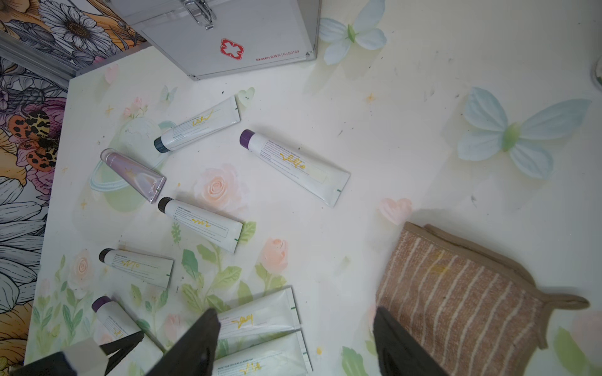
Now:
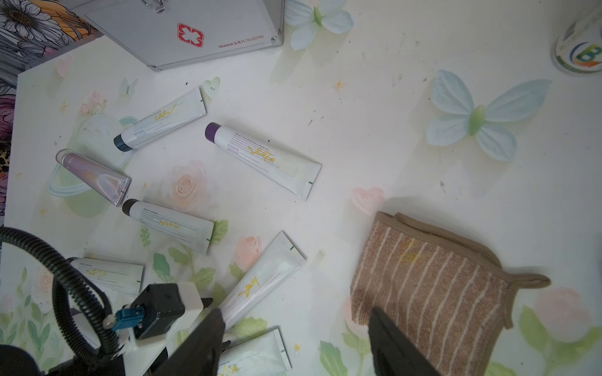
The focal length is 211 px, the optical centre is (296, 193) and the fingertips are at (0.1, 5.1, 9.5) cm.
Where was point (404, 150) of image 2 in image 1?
[434, 164]
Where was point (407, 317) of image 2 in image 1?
[434, 329]
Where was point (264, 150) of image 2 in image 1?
[295, 157]
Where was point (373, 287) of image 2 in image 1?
[399, 296]
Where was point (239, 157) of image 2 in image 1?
[270, 163]
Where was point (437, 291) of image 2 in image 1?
[466, 305]
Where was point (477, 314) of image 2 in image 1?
[509, 331]
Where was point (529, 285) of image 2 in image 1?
[566, 306]
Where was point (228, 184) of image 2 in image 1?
[257, 187]
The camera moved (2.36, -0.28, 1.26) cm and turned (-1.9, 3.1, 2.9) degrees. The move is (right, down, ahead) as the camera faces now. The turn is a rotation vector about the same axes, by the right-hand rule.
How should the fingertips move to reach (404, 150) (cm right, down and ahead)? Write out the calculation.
In image 1: (434, 164)
Lens distortion: small
Corrected for the turn = (434, 164) rotated by (1.9, -3.1, -2.9) degrees = (417, 151)
Parallax in x = 417 - 404 = 13 px
Pixels from centre = 417 - 296 = 121 px
Depth = (focal length * move right - pixels from centre * move ahead) / parallax = (211 * 2.36 - 121 * 1.26) / 13 = (497.96 - 152.46) / 13 = 345.5 / 13 = 26.6 cm
Right of the camera ≈ 13.6 cm
Down from the camera ≈ -5.0 cm
Offset = (right, down, depth) - fingertips = (13.6, -5.0, 26.6) - (0.1, 5.1, 9.5) = (13.5, -10.1, 17.1) cm
Would the fingertips close on that exact spot? no
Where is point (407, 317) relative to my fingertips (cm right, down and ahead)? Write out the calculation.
In image 1: (434, 329)
Lens distortion: small
Corrected for the turn = (434, 329) rotated by (1.9, -3.1, -2.9) degrees = (422, 309)
Parallax in x = 422 - 407 = 15 px
Pixels from centre = 422 - 296 = 126 px
Depth = (focal length * move right - pixels from centre * move ahead) / parallax = (211 * 2.36 - 126 * 1.26) / 15 = (497.96 - 158.76) / 15 = 339.2 / 15 = 22.6 cm
Right of the camera ≈ 11.9 cm
Down from the camera ≈ 12.4 cm
Offset = (right, down, depth) - fingertips = (11.9, 12.4, 22.6) - (0.1, 5.1, 9.5) = (11.8, 7.3, 13.1) cm
Would the fingertips close on that exact spot? no
